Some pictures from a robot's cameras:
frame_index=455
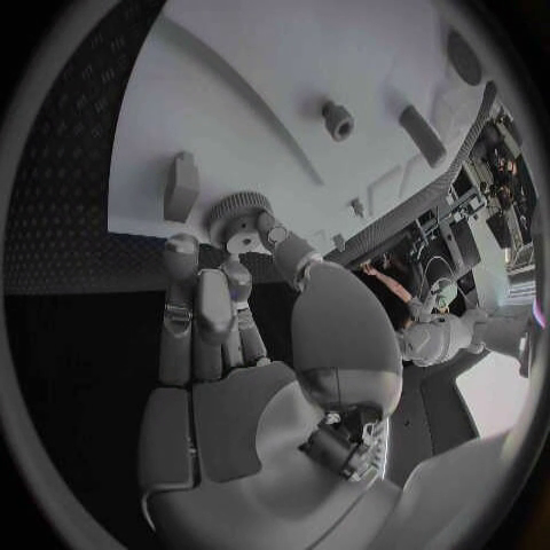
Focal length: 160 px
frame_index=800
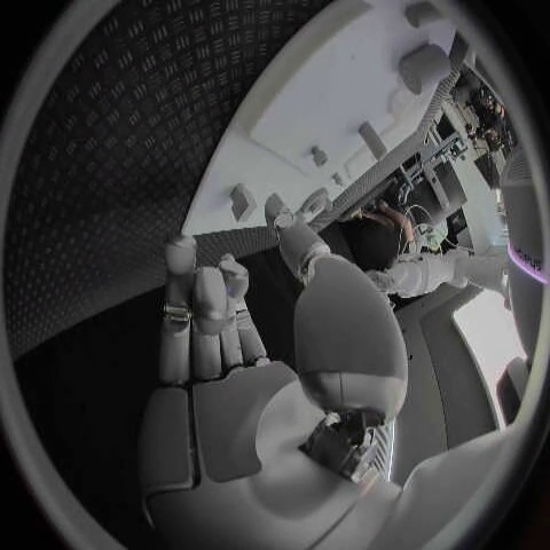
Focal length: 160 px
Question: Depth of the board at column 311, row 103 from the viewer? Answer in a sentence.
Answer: I'd estimate 7.9 centimeters.

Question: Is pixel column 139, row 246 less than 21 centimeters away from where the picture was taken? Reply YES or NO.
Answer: YES

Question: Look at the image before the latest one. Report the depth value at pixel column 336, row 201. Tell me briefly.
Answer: Estimated at 17.0 centimeters.

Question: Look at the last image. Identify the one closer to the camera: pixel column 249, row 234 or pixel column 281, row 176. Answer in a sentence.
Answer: Pixel column 281, row 176 is nearer the lens.

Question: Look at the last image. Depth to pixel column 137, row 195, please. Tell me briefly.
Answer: About 8.1 centimeters from the camera.

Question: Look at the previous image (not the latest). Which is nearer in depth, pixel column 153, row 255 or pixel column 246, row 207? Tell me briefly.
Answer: Pixel column 246, row 207, by the look of it.

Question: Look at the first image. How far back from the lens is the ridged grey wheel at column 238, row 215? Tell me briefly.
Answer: 11.2 centimeters or so.

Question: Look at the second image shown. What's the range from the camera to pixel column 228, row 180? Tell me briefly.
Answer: 12.4 centimeters or so.

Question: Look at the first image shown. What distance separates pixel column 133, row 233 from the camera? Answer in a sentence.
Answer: It's roughly 9.3 centimeters from the lens.

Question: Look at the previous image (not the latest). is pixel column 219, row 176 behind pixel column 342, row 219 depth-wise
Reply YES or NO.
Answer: NO

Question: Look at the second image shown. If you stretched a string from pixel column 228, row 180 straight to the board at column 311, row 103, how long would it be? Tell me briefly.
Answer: Straight line: 8.4 centimeters.

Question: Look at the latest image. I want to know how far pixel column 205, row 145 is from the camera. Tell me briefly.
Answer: Roughly 9.0 centimeters.

